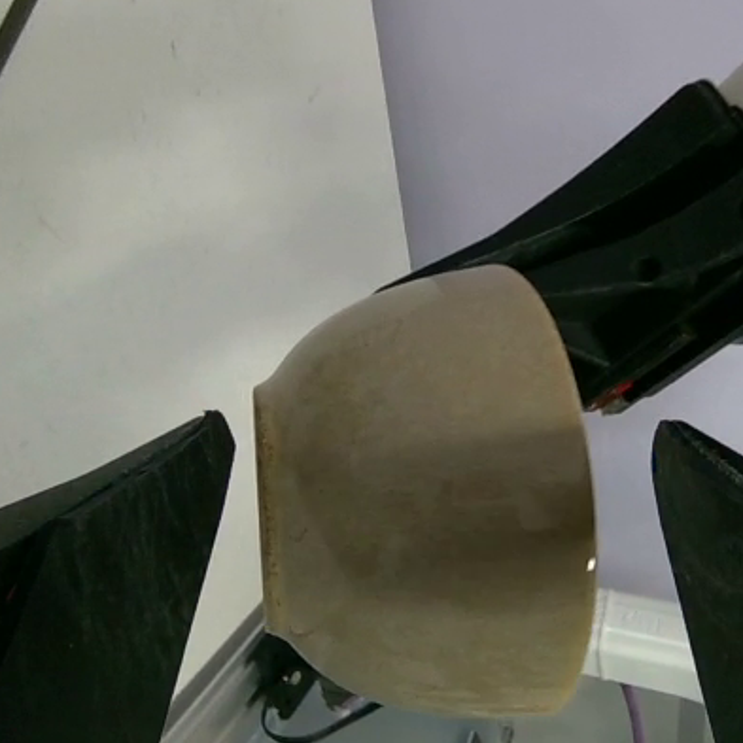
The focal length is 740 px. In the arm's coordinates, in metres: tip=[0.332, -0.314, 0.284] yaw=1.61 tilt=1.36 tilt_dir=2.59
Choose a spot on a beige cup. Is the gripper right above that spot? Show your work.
Beige cup: pixel (426, 481)
Where the gripper would land: (438, 431)
Error right in the picture ≈ -0.007 m
Error up in the picture ≈ -0.010 m
Picture right, in the arm's axes = (cos(yaw), sin(yaw)) = (cos(1.61), sin(1.61)) = (-0.039, 0.999)
Picture up, in the arm's axes = (-sin(yaw), cos(yaw)) = (-0.999, -0.039)
Move = error right × picture right + error up × picture up = -0.007 × (-0.039, 0.999) + (-0.010) × (-0.999, -0.039) = (0.010, -0.007) m
New position = tip + move = (0.332, -0.314) + (0.010, -0.007) = (0.342, -0.321) m
Length of the move = √(0.010² + (-0.007)²) = 0.012 m
Lined up (within 0.02 m)? 0.012 < 0.02, so yes
